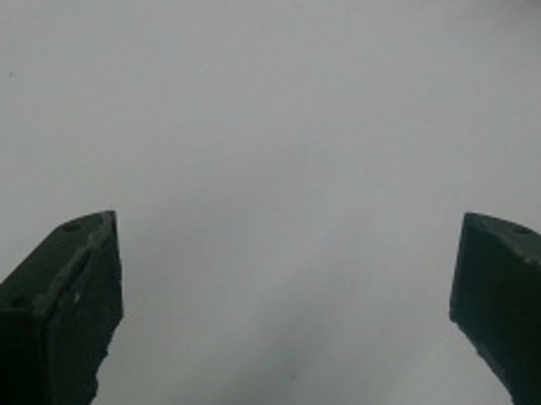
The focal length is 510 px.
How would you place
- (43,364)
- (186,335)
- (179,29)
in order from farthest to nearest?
(179,29) → (186,335) → (43,364)

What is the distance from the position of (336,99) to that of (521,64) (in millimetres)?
109

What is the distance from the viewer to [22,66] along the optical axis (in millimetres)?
229

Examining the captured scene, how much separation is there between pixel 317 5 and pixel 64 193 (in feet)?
0.560

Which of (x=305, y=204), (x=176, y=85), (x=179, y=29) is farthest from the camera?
(x=179, y=29)

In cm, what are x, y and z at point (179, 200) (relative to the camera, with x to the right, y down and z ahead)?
(-3.6, -0.1, 20.1)

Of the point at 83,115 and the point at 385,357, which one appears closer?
the point at 385,357

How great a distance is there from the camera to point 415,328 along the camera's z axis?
18.5cm

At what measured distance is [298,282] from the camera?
188 mm

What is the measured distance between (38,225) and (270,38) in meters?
0.147

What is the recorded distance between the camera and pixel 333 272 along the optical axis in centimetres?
19.2

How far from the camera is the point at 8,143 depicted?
0.204 meters

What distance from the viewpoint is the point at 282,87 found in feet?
0.795

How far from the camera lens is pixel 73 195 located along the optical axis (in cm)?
19.5

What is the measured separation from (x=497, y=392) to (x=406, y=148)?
0.106 m

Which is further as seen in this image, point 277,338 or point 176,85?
point 176,85

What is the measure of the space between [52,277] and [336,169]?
0.161 metres

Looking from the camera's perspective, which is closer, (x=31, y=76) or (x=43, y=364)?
(x=43, y=364)

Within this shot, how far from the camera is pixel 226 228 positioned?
0.196m

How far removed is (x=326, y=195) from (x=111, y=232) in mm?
129

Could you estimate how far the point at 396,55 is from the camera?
267mm

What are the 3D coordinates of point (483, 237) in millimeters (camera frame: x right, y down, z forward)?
(38, 6, 93)

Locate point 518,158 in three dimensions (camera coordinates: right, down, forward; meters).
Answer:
(0.113, -0.020, 0.238)
